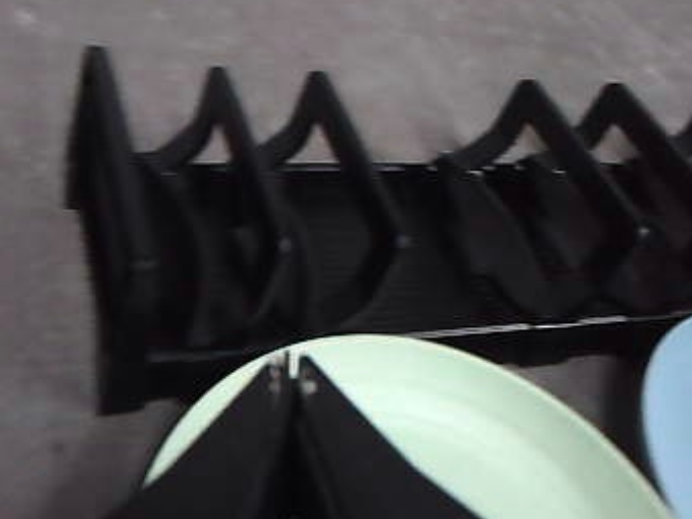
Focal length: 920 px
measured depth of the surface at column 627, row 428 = 41.1 cm
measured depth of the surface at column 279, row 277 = 31.5 cm
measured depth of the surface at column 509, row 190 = 46.8 cm
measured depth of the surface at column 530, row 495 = 36.2 cm
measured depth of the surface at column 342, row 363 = 35.3 cm
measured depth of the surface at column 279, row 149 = 40.3 cm
